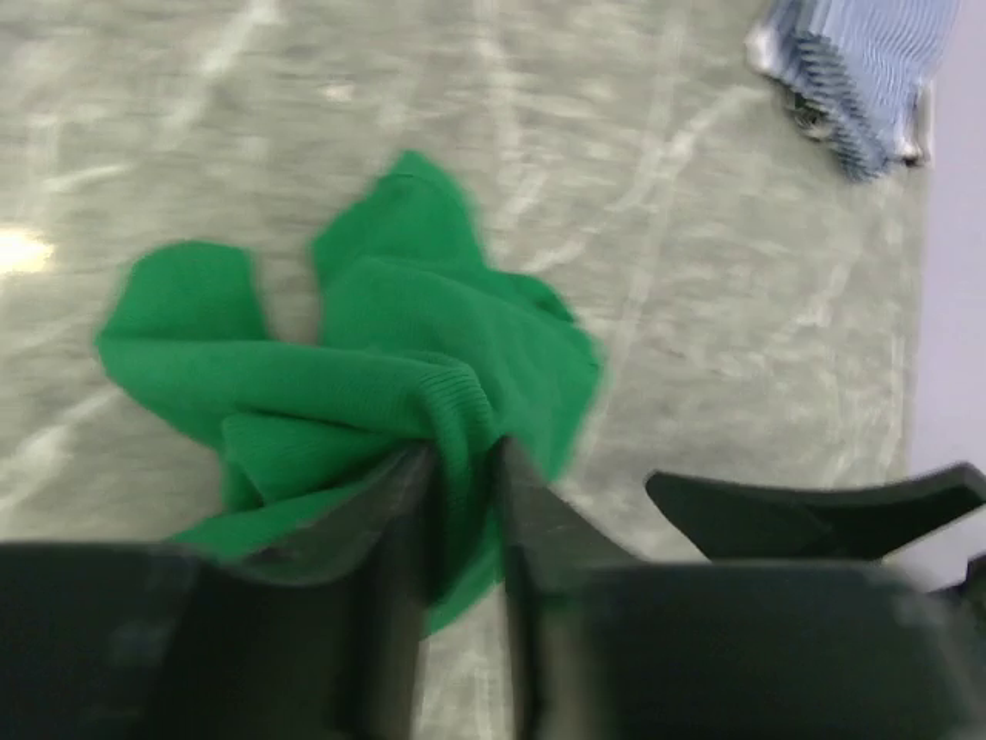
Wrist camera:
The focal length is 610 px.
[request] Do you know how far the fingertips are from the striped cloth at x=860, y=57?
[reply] Roughly 440 mm
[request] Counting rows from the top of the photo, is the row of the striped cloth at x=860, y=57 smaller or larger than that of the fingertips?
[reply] Smaller
